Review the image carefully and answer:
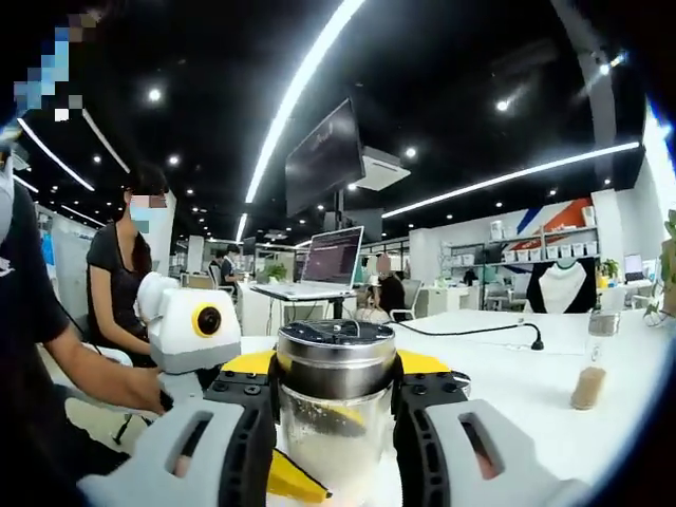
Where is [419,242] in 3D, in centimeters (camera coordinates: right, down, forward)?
(218.8, -28.1, 550.2)

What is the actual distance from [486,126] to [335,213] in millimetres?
2991

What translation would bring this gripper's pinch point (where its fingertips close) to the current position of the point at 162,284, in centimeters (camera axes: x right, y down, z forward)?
(-15.4, -2.9, 1.5)

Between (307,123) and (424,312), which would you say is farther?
(424,312)

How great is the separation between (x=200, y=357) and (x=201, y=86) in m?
3.169

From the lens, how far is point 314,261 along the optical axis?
1000 millimetres

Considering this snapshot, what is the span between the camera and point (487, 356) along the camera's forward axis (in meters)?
0.364

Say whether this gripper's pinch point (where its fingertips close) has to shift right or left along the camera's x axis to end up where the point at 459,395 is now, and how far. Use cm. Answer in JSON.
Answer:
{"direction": "right", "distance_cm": 3.3}

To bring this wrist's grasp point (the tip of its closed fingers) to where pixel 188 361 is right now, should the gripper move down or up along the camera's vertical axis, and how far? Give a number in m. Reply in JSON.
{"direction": "down", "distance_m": 0.023}

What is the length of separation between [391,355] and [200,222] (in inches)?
279.71

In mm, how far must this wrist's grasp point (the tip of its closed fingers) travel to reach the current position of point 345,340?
45

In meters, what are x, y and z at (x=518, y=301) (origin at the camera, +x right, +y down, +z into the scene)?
(3.143, 0.832, 2.823)

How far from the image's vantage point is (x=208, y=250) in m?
5.915

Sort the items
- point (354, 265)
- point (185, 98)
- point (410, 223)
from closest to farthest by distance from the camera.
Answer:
point (354, 265), point (185, 98), point (410, 223)

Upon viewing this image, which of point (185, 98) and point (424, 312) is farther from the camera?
point (424, 312)

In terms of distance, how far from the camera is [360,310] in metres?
2.275

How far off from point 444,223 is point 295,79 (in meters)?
5.386

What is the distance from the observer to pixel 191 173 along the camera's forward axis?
3.933 m

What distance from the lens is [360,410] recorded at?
81 mm

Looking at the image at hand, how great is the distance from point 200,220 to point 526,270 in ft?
28.052

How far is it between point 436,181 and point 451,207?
132.2 cm

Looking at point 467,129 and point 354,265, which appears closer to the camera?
point 354,265

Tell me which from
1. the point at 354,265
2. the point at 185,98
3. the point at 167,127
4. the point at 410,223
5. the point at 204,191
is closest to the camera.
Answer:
the point at 354,265

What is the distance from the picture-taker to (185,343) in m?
0.123

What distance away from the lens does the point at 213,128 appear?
270.6 centimetres

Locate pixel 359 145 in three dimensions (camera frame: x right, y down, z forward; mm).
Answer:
(81, -359, 678)

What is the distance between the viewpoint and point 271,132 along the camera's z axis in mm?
2306
